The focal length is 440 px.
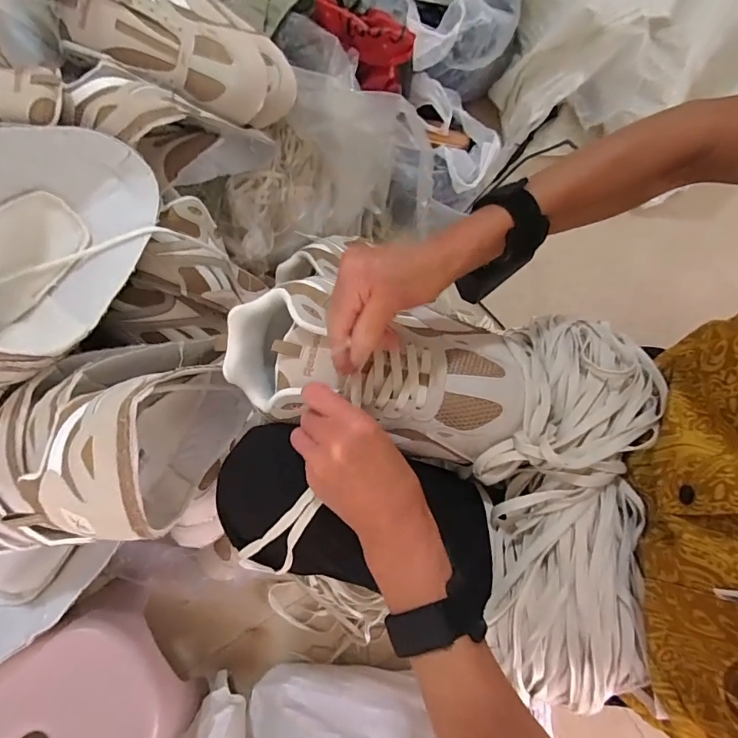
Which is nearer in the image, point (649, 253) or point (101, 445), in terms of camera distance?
point (101, 445)

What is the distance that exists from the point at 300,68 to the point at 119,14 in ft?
0.79

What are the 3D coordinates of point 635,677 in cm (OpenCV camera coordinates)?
(18.8, 21.8, 31.0)

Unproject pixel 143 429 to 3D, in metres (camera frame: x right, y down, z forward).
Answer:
(-0.214, 0.057, 0.416)

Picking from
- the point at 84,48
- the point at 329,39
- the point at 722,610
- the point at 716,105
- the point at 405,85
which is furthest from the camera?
the point at 405,85

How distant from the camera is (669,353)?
387 millimetres

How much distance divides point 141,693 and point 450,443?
0.49 meters

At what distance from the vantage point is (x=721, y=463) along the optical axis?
0.877ft

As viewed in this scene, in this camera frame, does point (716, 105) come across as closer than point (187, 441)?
Yes

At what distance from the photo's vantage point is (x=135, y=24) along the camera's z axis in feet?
1.56

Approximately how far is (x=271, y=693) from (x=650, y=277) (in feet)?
3.15

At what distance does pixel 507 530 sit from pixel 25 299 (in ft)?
1.61

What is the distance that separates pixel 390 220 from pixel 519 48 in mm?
433

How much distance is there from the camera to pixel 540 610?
1.045 feet

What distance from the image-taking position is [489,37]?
2.315 ft

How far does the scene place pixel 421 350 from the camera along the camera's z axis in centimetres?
36.4

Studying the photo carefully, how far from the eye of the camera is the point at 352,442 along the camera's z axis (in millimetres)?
280

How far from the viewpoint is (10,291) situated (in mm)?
419

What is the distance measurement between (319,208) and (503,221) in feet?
1.40

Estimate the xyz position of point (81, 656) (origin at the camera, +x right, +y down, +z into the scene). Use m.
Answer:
(-0.332, 0.333, 0.508)

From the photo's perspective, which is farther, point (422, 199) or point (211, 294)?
point (422, 199)

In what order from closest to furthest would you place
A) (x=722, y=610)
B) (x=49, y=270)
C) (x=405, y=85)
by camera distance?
(x=722, y=610)
(x=49, y=270)
(x=405, y=85)

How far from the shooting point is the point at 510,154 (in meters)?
0.84
